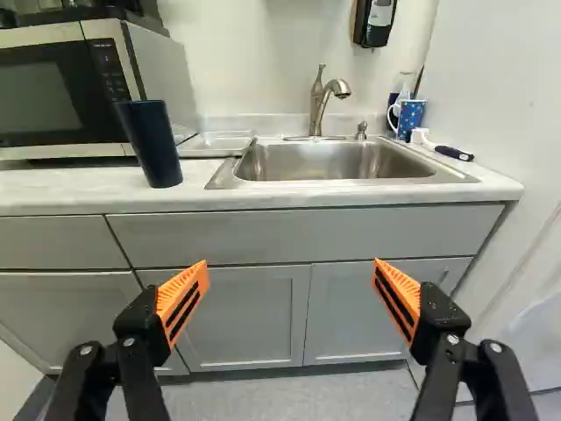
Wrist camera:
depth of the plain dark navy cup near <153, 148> About 41.9 centimetres.
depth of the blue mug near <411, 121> About 79.5 centimetres.
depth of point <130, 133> About 40.1 centimetres.
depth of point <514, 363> About 9.1 centimetres.
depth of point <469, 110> About 60.9 centimetres.
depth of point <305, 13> About 74.7 centimetres.
